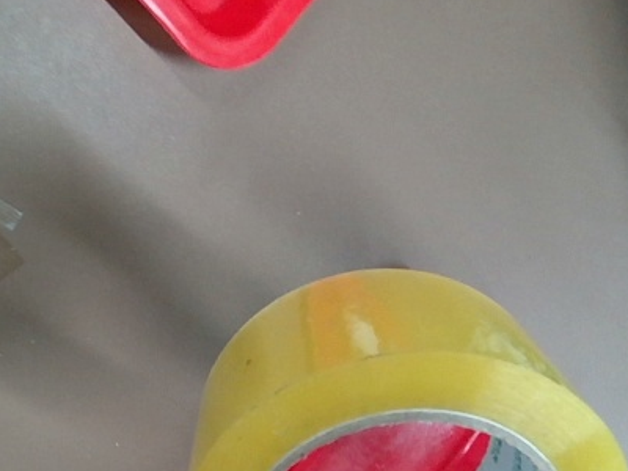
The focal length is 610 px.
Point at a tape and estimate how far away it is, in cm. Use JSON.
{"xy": [387, 352], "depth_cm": 11.6}
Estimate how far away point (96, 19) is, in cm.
28.1
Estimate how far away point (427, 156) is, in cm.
42.9
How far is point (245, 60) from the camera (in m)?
0.302
